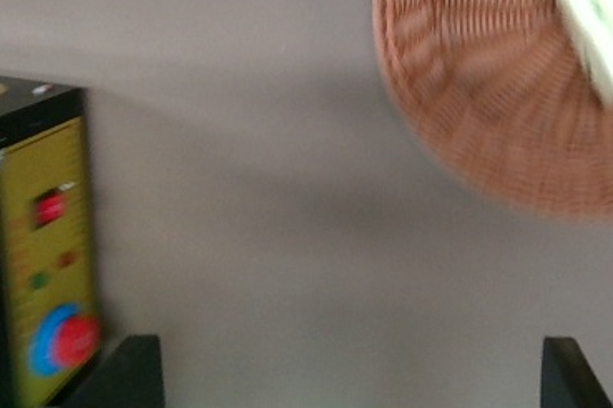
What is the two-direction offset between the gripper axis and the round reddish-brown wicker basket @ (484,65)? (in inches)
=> right by 2.8in, then up by 2.1in
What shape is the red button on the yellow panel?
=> The red button is round.
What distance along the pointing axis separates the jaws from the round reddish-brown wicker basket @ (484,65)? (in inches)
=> 12.7in
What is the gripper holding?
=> Nothing that can be seen
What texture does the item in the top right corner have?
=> Woven, with ribbed strands
